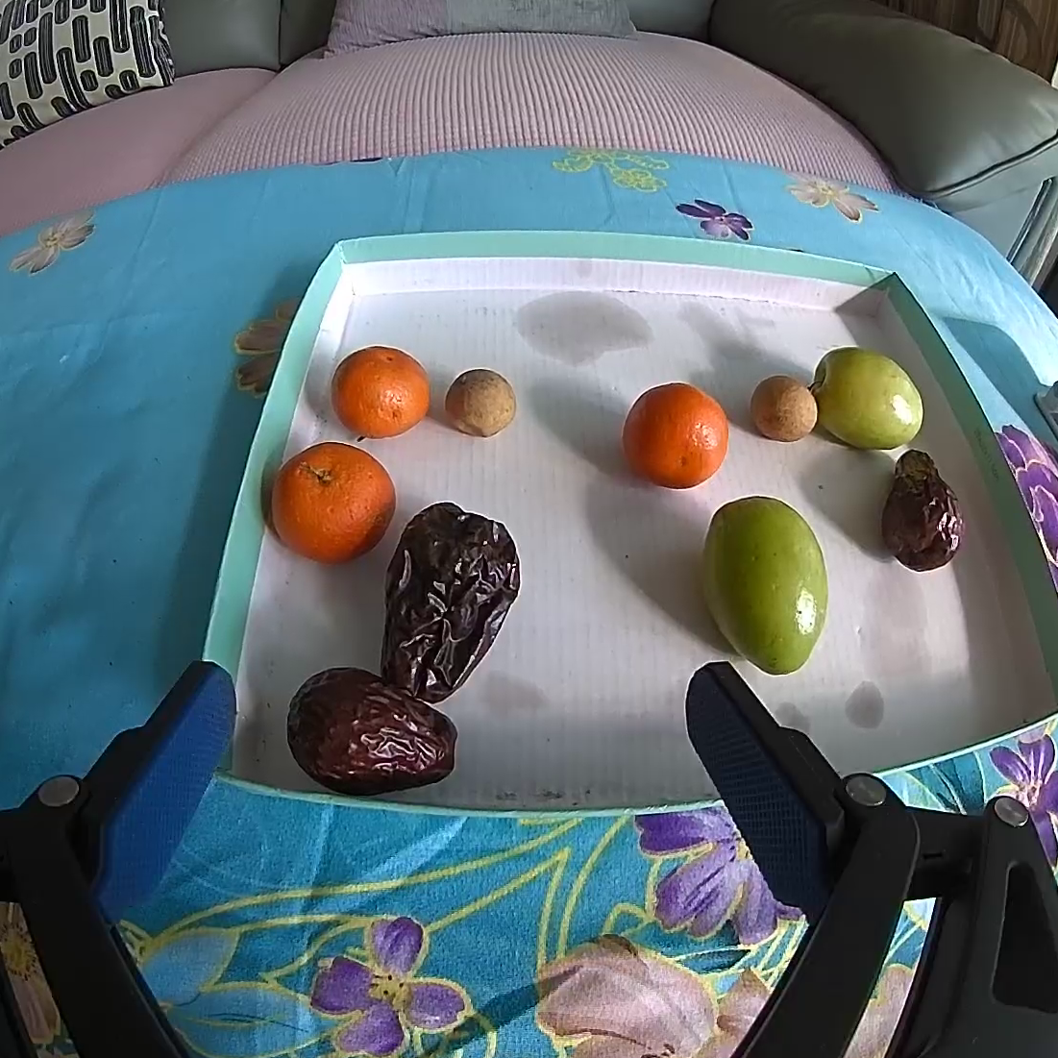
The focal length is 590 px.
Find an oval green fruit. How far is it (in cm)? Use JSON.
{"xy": [767, 581], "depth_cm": 14.4}
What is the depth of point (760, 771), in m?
0.075
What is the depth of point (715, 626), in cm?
17.1
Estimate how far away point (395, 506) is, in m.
0.187
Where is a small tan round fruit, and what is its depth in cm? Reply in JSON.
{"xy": [481, 402], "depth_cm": 19.9}
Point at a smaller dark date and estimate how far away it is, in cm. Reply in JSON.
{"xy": [920, 510], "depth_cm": 15.6}
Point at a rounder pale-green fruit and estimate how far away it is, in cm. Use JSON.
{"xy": [869, 398], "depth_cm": 17.9}
